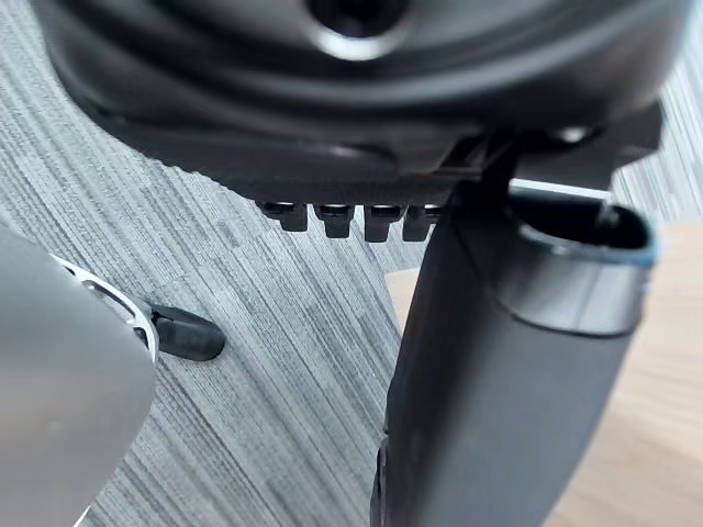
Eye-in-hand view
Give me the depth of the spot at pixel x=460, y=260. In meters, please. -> Around 0.055 m.
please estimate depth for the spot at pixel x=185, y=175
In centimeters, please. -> Around 52.7 cm.
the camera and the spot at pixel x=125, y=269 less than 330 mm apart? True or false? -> False.
